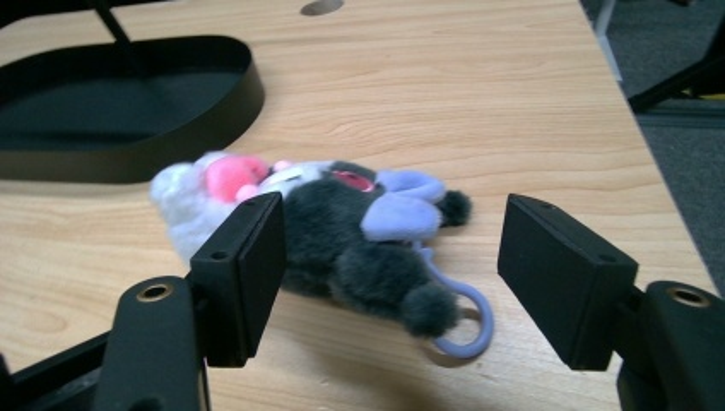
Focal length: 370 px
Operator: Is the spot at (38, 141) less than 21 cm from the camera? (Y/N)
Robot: N
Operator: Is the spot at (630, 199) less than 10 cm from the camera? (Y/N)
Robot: N
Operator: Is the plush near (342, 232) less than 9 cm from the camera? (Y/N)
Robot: N
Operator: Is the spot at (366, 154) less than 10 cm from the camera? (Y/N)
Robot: N
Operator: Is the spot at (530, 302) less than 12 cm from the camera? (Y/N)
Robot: Y
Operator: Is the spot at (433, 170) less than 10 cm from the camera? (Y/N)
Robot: N
